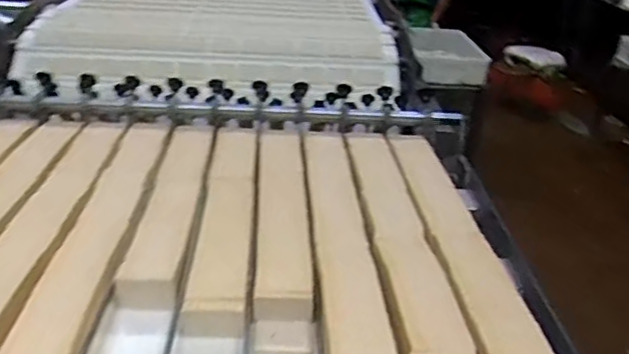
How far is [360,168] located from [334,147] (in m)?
0.07

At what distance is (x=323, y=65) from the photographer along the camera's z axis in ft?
5.74

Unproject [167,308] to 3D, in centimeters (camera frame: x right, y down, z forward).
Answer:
(-19.2, 17.1, 78.7)

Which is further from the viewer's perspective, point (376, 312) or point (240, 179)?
point (240, 179)

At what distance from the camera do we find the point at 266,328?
788 millimetres

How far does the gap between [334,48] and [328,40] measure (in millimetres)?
30

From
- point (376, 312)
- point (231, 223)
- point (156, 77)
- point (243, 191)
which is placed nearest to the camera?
point (376, 312)

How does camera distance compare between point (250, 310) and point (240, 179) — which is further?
point (240, 179)

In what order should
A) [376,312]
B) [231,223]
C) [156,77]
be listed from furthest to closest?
[156,77], [231,223], [376,312]

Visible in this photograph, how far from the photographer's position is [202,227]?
0.91 metres

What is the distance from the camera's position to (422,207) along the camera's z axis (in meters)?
0.98

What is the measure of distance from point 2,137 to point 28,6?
0.94m

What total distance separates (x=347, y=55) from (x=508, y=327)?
1.18 meters

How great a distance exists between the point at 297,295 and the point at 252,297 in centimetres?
5.8

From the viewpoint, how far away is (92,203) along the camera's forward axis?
949mm

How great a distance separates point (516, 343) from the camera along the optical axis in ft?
2.29

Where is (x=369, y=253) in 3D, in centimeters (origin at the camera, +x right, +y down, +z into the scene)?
(7.8, 10.8, 85.2)

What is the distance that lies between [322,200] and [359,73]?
0.85m

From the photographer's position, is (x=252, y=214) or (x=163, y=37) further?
(x=163, y=37)

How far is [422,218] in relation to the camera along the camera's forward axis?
94.8 cm

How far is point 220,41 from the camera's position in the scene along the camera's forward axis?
5.943ft

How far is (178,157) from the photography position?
1.09 meters

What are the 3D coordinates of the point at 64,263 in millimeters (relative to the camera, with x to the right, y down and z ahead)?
(-339, 117, 819)
